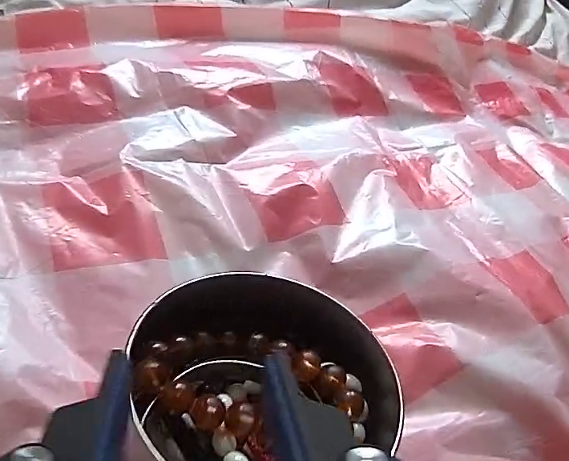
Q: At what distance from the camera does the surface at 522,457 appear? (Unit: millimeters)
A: 199 mm.
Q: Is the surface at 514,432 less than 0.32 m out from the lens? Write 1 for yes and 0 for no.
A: 1
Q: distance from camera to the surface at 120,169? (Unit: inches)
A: 10.0 in.
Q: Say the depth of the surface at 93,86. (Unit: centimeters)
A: 29.5 cm.
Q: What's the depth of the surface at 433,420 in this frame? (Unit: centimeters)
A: 20.8 cm.
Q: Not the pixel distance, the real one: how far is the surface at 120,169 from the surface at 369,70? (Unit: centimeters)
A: 26.5 cm.
